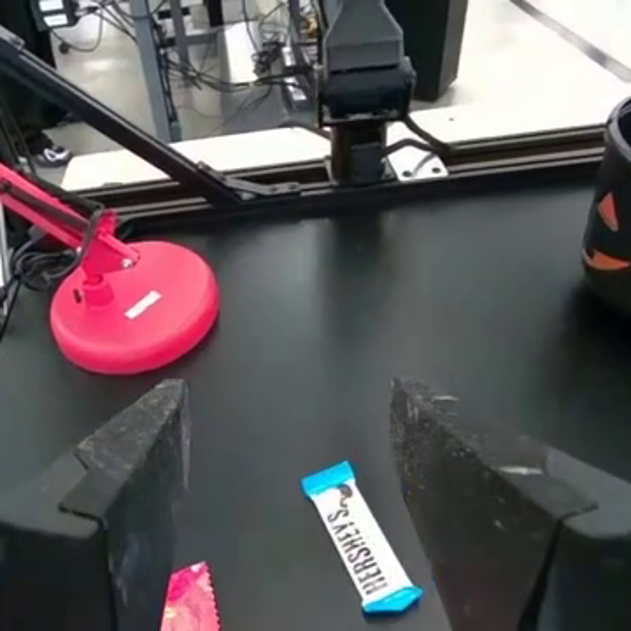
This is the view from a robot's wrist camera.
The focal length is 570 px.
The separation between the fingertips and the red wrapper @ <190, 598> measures 26.2 centimeters.
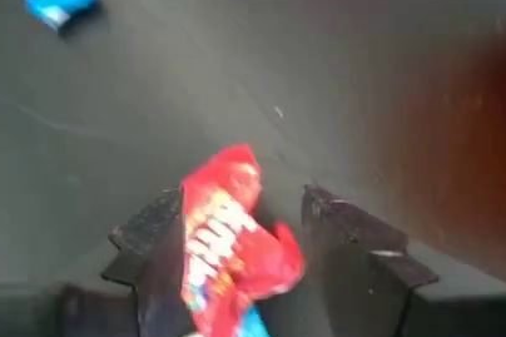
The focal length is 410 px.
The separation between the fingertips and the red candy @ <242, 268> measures 5.3 centimeters.
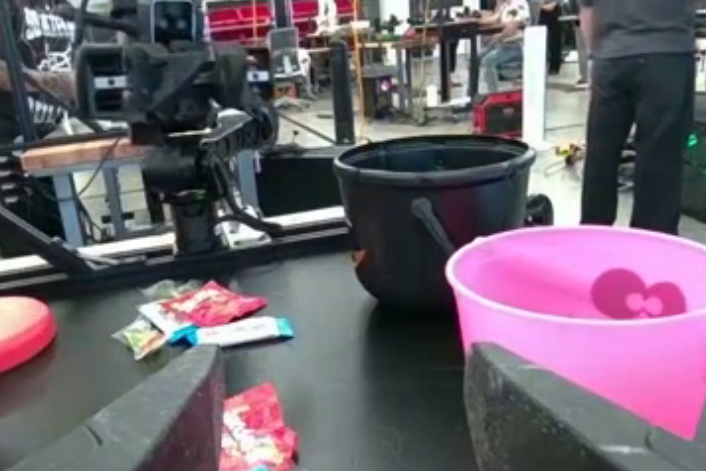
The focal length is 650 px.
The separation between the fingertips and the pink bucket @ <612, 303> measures 35.5 centimeters.
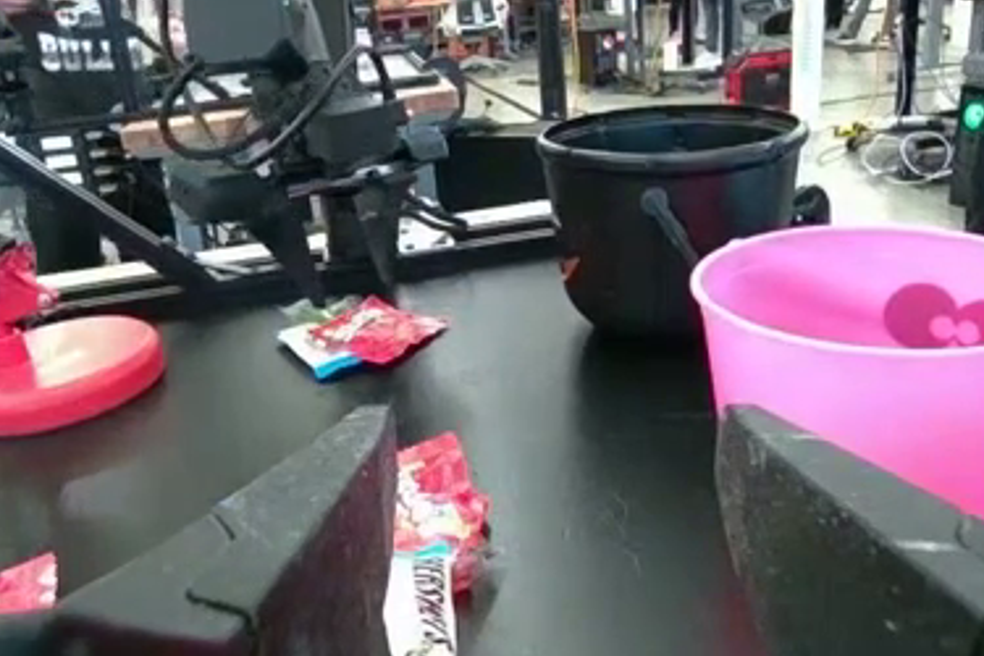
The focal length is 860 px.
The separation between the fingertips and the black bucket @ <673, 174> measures 41.1 centimeters.
